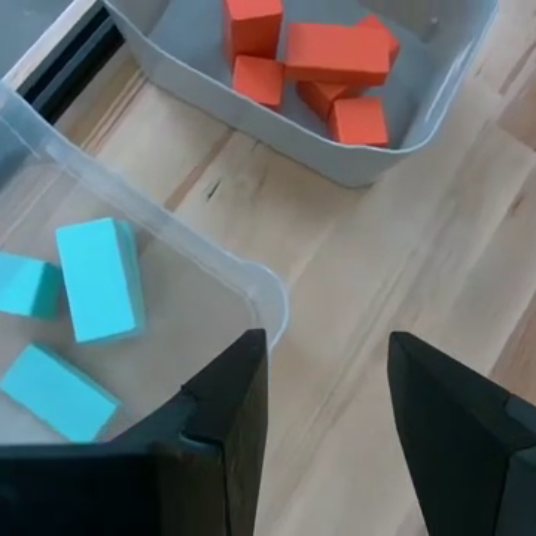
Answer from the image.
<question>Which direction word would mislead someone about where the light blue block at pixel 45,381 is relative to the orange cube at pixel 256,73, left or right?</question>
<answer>right</answer>
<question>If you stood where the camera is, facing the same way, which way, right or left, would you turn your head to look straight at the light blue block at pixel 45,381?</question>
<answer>left</answer>
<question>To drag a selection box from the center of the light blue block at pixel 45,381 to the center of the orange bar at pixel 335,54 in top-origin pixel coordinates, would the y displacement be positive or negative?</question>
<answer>negative</answer>
